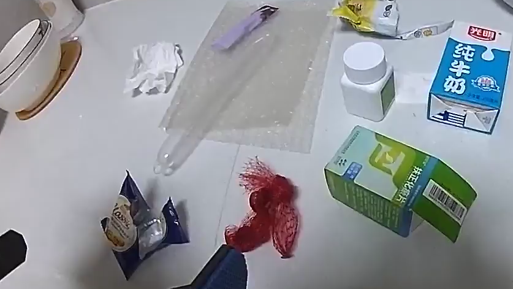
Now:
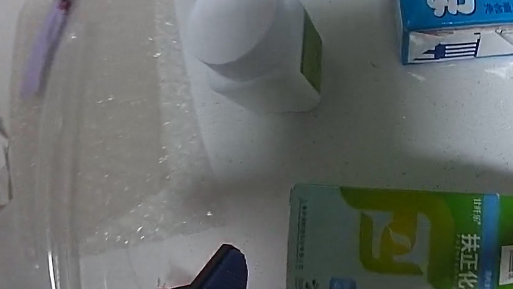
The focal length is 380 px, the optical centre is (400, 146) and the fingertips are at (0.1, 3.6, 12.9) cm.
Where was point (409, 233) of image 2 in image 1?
[394, 157]
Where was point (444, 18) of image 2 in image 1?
[447, 92]
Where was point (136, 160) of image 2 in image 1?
[273, 107]
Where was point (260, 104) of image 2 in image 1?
[355, 108]
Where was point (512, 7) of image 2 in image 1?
[480, 97]
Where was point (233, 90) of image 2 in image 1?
[347, 88]
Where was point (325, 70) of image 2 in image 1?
[391, 108]
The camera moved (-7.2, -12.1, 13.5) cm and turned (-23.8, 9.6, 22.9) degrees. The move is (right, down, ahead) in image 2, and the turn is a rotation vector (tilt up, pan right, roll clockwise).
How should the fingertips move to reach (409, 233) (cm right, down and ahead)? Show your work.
Match in image 1: (394, 157)
Lens distortion: small
With the camera's turn undone = (394, 157) rotated by (23.8, -9.6, -22.9) degrees = (299, 10)
Shift in y = 10 - 233 = -223 px
Pixels from centre = 10 - 146 = -136 px
Depth = (focal length * move down - pixels from centre * move ahead) / shift = (380 * (-12.1) - (-136) * 13.5) / (-223) = (-4598 - (-1836)) / (-223) = -2762 / (-223) = 12.4 cm
Right of the camera = (x - centre x) * depth / focal length = (409 - 400) * 12.4 / 380 = 0.3 cm
Down from the camera = (y - centre y) * depth / focal length = (233 - 146) * 12.4 / 380 = 2.8 cm
From the fingertips = (right, down, depth) - fingertips = (0.3, 2.8, 12.4) - (0.1, 3.6, 12.9) = (0.2, -0.8, -0.5) cm
Is that point where the fingertips would close? yes
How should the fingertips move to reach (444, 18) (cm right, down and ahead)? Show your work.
Match in image 1: (447, 92)
Lens distortion: small
With the camera's turn undone = (447, 92) rotated by (23.8, -9.6, -22.9) degrees = (322, -90)
Shift in x = 322 - 444 = -122 px
Pixels from centre = 322 - 400 = -78 px
Depth = (focal length * move right - pixels from centre * move ahead) / shift = (380 * (-7.2) - (-78) * 13.5) / (-122) = (-2736 - (-1053)) / (-122) = -1683 / (-122) = 13.8 cm
Right of the camera ~ 1.7 cm
Down from the camera ~ -4.9 cm
From the fingertips = (right, down, depth) - fingertips = (1.7, -4.9, 13.8) - (0.1, 3.6, 12.9) = (1.6, -8.5, 0.9) cm
Is that point where the fingertips would close? no
